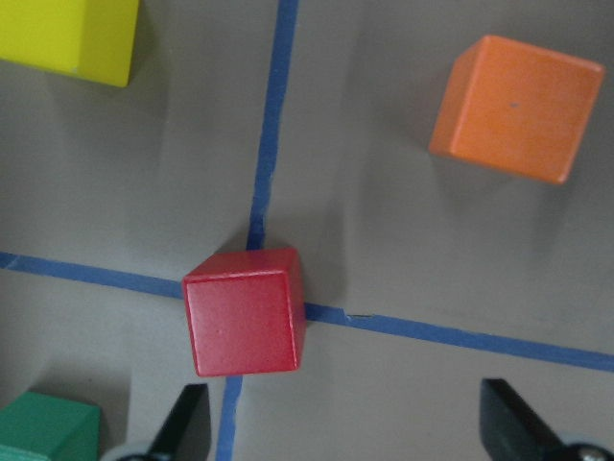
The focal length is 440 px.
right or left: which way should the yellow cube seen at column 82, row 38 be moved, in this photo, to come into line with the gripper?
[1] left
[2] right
2
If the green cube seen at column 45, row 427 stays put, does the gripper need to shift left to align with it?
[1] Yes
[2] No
1
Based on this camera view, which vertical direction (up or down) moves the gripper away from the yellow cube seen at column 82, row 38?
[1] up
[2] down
2
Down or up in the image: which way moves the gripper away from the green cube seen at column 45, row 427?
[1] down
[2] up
2
